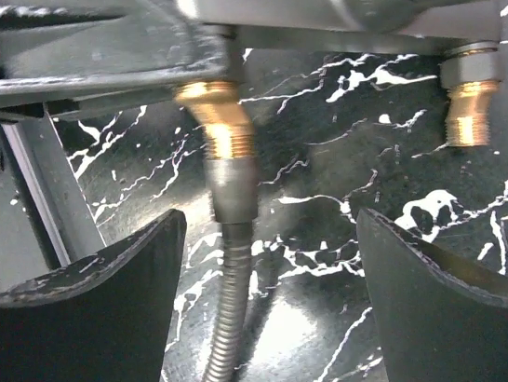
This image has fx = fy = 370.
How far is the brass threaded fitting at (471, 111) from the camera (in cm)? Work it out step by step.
Physical size ≈ 3.3 cm
Opposite edges: (467, 147), (475, 82)
Apparent size = sqrt((475 - 467)^2 + (147 - 82)^2) = 65 px
Distance from the camera = focal length * physical size / apparent size = 370 * 3.3 / 65 = 18.8 cm
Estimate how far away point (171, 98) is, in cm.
15.7
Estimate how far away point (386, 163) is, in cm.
21.3
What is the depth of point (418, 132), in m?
0.212
